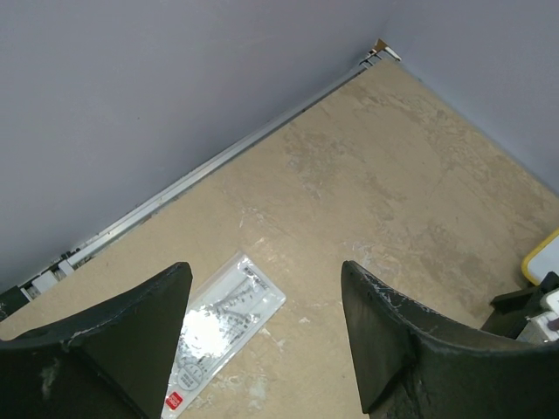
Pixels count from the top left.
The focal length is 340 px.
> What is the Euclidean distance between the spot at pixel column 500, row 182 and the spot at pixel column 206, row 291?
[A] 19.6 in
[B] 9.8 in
A
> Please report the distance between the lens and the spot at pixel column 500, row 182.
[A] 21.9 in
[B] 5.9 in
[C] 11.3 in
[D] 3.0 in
A
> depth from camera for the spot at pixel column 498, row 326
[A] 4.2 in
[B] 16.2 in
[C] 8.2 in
B
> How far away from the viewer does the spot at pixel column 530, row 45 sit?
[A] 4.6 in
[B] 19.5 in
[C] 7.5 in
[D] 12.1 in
B
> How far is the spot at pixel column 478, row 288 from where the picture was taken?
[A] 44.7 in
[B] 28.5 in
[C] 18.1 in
C
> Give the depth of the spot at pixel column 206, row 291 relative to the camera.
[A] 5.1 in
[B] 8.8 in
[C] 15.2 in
C
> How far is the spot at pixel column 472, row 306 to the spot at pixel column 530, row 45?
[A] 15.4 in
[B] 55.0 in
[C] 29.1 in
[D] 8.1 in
A
